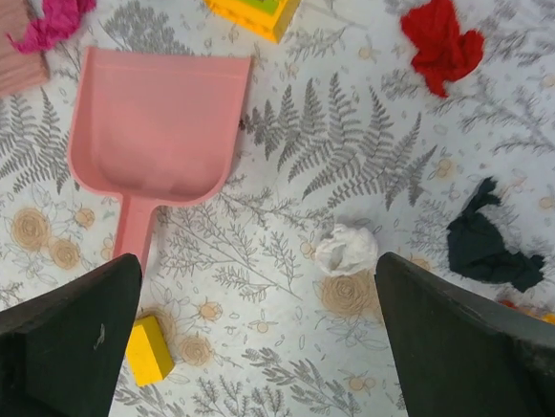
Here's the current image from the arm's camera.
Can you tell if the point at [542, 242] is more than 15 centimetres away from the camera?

yes

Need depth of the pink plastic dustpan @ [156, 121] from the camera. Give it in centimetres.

34.8 centimetres

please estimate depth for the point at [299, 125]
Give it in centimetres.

33.5 centimetres

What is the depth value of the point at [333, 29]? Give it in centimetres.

32.8 centimetres

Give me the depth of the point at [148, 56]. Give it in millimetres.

346 millimetres

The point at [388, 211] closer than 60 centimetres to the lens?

yes

